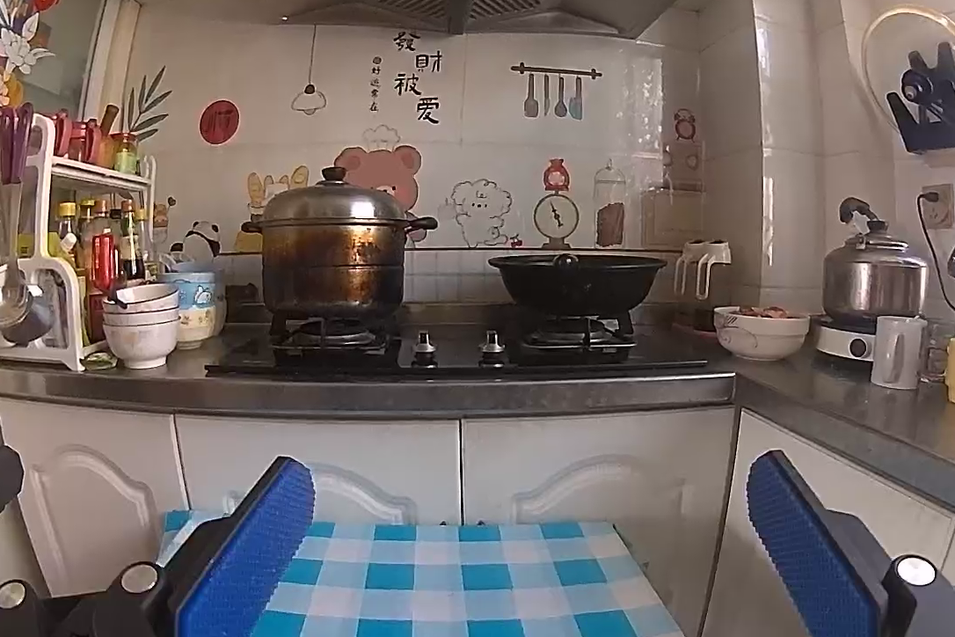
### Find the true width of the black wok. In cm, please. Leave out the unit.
10.8

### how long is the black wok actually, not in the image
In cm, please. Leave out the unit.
25.2

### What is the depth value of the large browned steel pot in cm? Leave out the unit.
78.3

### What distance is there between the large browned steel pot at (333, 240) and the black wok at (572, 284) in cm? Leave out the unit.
37.9

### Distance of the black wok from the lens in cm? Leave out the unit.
85.2

